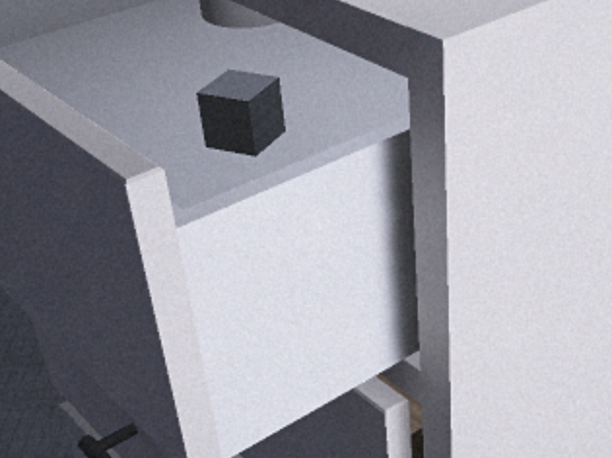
Compare the depth of the cube at (241, 111) and point (533, 398); which is closer to the camera?
Answer:
point (533, 398)
I want to know how far point (286, 348) is from the camera. Report lengths in centimeters.
Answer:
36
Are the camera and point (410, 185) separated by more than 90 cm? (Y/N)
Answer:
N.
If I drew a straight line from the cube at (241, 111) to point (525, 327), how long would it be in centimeters?
Answer:
20
Compute the depth of point (331, 37) in camera coordinates. Report lengths in centimeters.
Answer:
35
